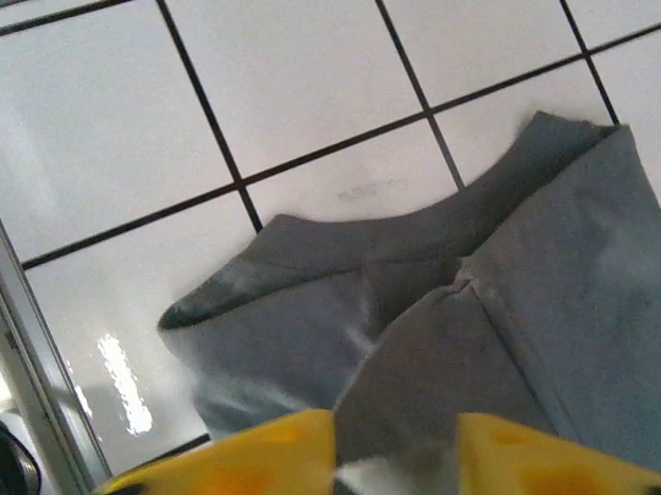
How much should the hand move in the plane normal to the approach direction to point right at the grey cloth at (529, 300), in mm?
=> right by 69 mm, down by 53 mm
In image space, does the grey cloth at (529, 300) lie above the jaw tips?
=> yes
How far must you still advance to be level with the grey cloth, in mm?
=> roughly 138 mm
